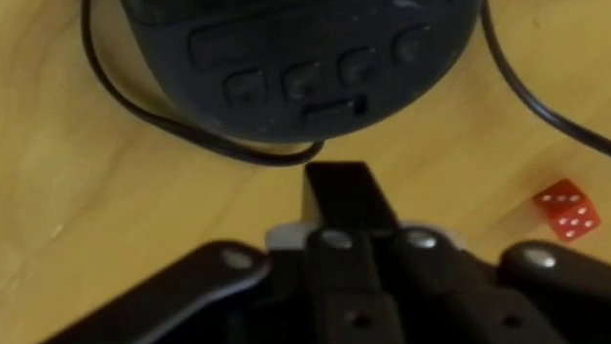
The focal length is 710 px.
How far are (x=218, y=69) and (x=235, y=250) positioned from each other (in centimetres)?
7.8

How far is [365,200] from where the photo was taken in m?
0.149

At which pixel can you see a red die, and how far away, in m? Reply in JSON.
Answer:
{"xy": [568, 210], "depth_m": 0.276}

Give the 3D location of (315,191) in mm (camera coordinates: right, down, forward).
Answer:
(2, 4, 153)

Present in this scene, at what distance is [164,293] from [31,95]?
13.5 cm

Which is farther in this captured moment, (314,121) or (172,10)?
(314,121)

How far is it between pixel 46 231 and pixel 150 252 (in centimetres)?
3.9

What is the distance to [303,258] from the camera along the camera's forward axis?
0.127 meters

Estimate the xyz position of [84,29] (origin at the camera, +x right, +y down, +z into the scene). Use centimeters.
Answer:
(-6.7, -4.3, 20.8)

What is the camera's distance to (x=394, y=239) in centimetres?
13.3

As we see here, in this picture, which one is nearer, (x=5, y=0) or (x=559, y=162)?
(x=5, y=0)

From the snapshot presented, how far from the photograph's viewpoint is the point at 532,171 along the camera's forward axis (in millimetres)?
280

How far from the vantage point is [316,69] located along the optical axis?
192 mm

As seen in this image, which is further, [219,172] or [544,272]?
[219,172]

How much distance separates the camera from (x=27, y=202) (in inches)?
9.45

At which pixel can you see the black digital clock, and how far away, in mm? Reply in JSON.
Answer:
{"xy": [303, 0], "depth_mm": 181}

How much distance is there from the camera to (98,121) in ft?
0.752

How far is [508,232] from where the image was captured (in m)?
0.294
